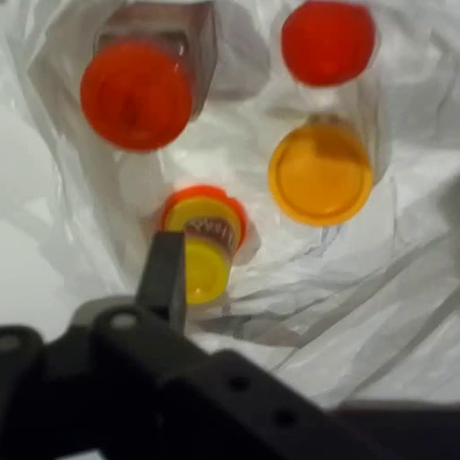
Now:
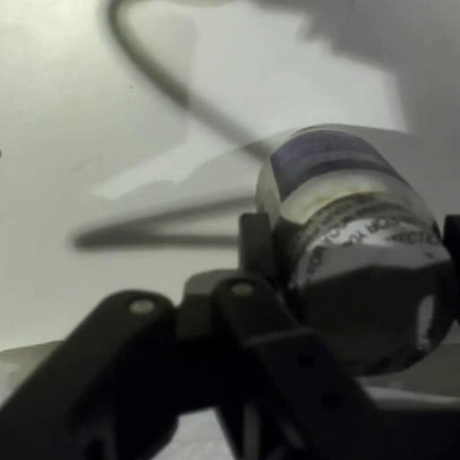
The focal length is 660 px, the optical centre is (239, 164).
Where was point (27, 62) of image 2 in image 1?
out of view
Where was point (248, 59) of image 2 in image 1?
out of view
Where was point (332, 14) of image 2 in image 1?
out of view
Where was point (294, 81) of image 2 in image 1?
out of view
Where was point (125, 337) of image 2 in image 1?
on the gripper
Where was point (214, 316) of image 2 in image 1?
on the gripper
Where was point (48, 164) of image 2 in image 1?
out of view
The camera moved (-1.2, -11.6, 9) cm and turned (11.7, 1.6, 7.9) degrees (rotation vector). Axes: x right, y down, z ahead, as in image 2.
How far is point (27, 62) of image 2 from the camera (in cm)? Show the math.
Match in image 1: out of view, so can't triangulate
Depth by eye ≈ 22.3 cm
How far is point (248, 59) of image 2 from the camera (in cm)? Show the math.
Match in image 1: out of view, so can't triangulate
Depth by eye ≈ 22.4 cm
